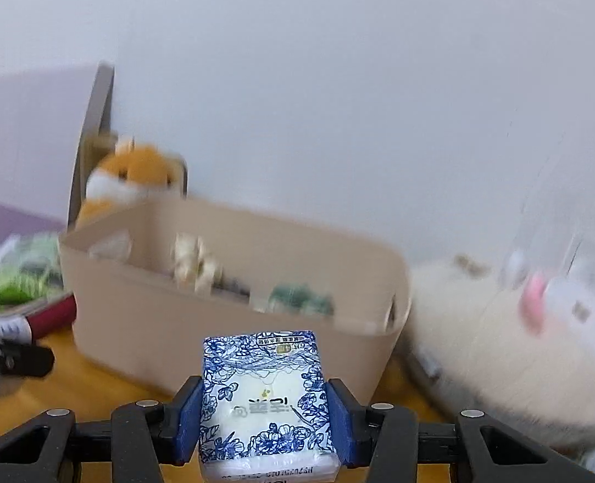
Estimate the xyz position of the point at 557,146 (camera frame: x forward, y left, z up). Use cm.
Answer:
(46.7, -35.2, 13.9)

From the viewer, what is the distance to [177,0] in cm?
58.0

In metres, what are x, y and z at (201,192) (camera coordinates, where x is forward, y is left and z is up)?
(0.663, 0.157, 0.083)

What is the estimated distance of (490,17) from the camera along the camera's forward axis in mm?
450

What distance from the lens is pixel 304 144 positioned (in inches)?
23.06

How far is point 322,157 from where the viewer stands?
58.3cm

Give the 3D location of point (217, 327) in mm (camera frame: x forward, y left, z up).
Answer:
(269, 54, -58)

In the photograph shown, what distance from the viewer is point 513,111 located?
18.76 inches

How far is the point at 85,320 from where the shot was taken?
30.9 cm

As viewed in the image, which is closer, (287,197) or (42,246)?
(42,246)

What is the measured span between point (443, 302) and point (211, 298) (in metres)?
0.21

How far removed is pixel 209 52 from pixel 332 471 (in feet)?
2.05

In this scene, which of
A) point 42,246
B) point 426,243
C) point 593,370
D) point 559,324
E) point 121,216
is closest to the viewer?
point 593,370

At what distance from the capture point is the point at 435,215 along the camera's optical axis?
1.806 feet

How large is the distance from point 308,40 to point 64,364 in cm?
51.3

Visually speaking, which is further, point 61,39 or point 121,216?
point 61,39

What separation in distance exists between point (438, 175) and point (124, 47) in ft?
1.86

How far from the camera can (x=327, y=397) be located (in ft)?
0.42

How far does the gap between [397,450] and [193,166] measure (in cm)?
63.4

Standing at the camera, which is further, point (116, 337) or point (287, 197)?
point (287, 197)

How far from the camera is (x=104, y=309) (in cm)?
29.5

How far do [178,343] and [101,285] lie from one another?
74mm

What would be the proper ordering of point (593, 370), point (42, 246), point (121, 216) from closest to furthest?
point (593, 370), point (121, 216), point (42, 246)
